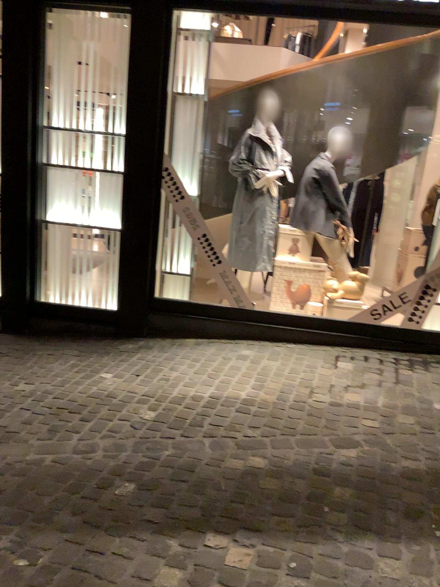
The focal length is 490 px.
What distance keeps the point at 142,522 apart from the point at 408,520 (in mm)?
1050

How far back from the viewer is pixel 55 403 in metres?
2.96

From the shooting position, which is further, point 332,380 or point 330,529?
point 332,380

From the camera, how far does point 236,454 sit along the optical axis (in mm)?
2434

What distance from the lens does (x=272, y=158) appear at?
4281mm

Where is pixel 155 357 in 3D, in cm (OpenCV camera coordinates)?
(-47, 53, 364)

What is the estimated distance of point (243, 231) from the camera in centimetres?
427

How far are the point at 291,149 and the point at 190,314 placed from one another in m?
1.83

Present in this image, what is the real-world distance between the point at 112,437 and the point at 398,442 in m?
1.51

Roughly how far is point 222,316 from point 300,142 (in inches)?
71.2

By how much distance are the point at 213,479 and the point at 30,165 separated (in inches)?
120

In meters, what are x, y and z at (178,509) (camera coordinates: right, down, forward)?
(-0.17, 0.91, 2.00)

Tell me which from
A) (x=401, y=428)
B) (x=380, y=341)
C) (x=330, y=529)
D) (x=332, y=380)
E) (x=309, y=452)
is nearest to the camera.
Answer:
(x=330, y=529)

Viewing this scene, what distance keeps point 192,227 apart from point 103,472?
221cm

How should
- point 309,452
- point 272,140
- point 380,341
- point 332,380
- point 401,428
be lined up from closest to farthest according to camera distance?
point 309,452
point 401,428
point 332,380
point 380,341
point 272,140

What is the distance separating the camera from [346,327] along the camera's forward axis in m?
4.03

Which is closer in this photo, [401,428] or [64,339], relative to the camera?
[401,428]

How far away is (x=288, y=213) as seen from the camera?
4.44 meters

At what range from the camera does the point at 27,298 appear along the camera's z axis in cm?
427

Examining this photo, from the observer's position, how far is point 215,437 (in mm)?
2592

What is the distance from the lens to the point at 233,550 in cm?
177

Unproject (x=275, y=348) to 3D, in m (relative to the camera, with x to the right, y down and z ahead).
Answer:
(0.44, 0.49, 3.86)

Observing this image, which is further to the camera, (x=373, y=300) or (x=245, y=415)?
(x=373, y=300)
